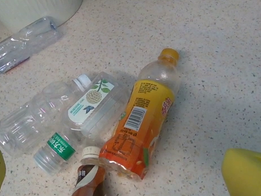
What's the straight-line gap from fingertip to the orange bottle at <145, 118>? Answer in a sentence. From the end effector fingertips to the orange bottle at <145, 118> it is 19.3 cm.
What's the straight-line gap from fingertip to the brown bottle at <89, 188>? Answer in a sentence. From the end effector fingertips to the brown bottle at <89, 188> it is 19.6 cm.
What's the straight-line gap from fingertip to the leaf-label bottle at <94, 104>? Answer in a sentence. From the end effector fingertips to the leaf-label bottle at <94, 104> it is 21.8 cm.
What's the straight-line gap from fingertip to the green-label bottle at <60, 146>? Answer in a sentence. From the end effector fingertips to the green-label bottle at <60, 146> it is 22.2 cm.
